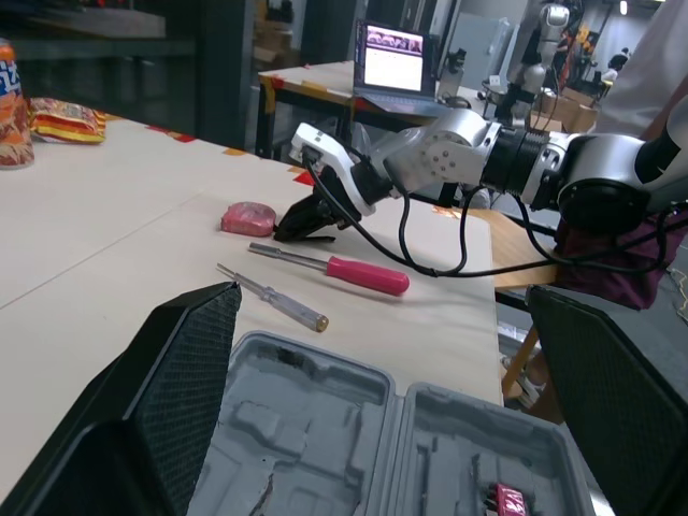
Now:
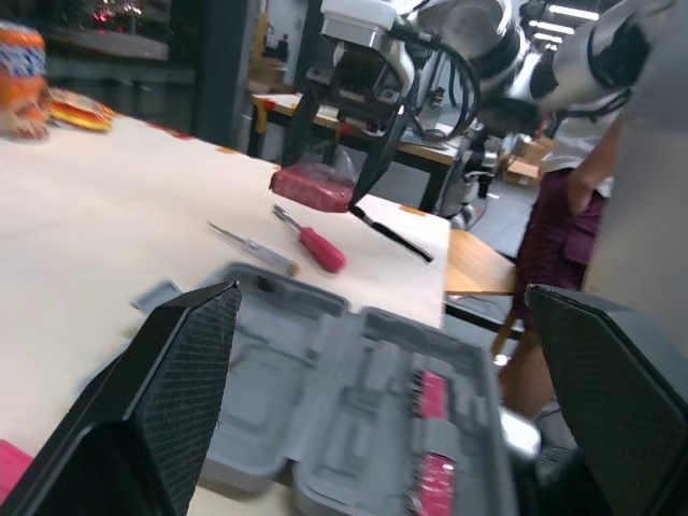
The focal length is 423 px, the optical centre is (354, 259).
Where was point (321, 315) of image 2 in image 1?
[362, 401]
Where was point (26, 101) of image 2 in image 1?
[3, 124]
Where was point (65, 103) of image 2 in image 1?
[50, 116]
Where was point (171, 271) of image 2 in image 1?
hidden
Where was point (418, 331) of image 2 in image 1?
[480, 412]
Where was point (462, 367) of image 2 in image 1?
[537, 457]
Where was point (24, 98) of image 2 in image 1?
[1, 121]
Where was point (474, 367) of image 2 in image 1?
[552, 456]
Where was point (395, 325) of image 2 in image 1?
[451, 406]
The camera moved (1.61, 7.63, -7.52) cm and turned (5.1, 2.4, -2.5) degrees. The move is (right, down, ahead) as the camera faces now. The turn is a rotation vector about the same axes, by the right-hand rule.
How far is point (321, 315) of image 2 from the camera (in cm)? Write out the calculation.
Match in image 1: (362, 401)
Lens distortion: small
Without the rotation = (362, 401) rotated by (-5.1, -2.4, 2.5) degrees = (337, 444)
Shift in y = 444 - 315 = 129 px
Pixels from centre = 444 - 259 = 185 px
Depth = (focal length * move down - pixels from centre * move ahead) / shift = (423 * 7.63 - 185 * (-7.52)) / 129 = (3227.49 - (-1391.2)) / 129 = 4618.69 / 129 = 35.8 cm
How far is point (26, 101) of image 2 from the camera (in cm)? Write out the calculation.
Match in image 1: (3, 124)
Lens distortion: too large to triangulate
Estimated depth: about 53.6 cm
